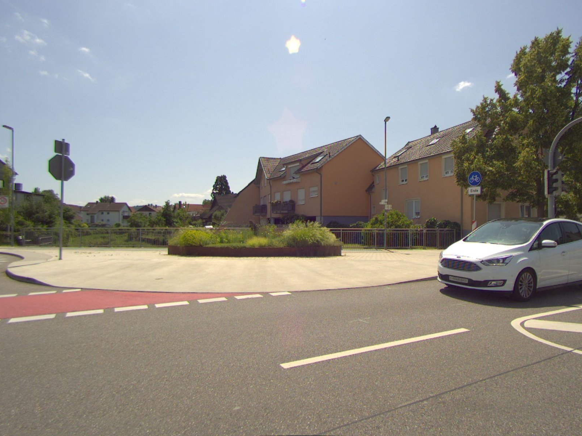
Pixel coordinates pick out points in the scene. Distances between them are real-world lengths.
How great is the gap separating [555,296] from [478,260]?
158 cm

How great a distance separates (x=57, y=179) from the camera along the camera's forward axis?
43.7 ft

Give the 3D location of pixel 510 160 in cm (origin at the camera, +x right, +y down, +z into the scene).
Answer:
(1125, -285, 1795)

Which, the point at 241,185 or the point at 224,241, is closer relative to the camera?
the point at 224,241

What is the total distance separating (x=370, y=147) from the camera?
35909 mm

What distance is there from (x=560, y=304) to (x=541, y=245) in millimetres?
1343

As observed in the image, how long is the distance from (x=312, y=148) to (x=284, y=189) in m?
5.51

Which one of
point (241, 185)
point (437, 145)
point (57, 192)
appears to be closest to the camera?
point (57, 192)

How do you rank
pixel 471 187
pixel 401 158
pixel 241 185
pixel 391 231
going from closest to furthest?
pixel 471 187 → pixel 391 231 → pixel 401 158 → pixel 241 185

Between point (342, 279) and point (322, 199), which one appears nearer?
point (342, 279)

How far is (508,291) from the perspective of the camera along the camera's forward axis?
291 inches

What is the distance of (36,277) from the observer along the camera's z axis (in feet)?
28.5

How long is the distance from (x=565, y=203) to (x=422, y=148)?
11.2 metres

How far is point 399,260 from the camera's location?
11.5m

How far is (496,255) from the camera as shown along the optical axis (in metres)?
7.02

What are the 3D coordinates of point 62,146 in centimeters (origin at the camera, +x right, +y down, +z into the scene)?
(-847, -255, 1360)

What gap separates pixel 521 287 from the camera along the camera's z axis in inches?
270

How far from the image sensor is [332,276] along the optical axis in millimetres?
9107

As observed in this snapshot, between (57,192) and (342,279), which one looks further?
(57,192)

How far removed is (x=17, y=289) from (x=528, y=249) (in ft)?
33.8

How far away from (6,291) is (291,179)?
32264 millimetres

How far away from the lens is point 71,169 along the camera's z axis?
13675mm

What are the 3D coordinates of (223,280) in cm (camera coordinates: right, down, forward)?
(-156, 139, 836)
